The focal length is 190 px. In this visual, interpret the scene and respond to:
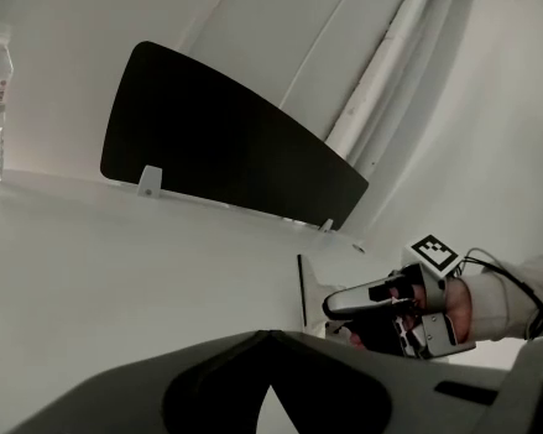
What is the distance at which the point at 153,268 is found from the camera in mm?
192

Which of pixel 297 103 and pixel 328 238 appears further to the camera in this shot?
pixel 328 238

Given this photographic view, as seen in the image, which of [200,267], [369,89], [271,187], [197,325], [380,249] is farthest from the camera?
[380,249]

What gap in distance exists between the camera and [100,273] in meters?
0.146

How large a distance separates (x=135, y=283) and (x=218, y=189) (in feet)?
0.887

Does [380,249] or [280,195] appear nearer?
[280,195]

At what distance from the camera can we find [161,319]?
144mm

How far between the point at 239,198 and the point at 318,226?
34.9cm

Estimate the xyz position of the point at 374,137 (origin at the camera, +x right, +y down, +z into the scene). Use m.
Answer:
(0.405, -0.325, 0.682)

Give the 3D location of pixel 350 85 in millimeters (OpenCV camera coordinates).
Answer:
(280, -478, 589)

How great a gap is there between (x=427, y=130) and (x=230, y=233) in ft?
2.936

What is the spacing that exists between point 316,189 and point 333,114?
30.0cm

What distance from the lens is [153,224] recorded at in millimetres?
260

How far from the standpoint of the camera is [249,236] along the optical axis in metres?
0.377

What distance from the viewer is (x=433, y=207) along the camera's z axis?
0.659 m

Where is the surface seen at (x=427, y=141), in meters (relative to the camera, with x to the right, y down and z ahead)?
(0.678, -0.354, 0.674)

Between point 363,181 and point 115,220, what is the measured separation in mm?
729

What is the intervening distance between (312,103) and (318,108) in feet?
0.107

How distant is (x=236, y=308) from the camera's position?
20.5 centimetres

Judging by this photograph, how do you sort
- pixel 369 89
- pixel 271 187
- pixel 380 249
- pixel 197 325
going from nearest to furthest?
pixel 197 325, pixel 271 187, pixel 369 89, pixel 380 249

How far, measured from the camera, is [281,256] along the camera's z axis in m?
0.373

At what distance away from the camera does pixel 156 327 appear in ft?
0.445

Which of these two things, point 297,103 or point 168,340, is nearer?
point 168,340
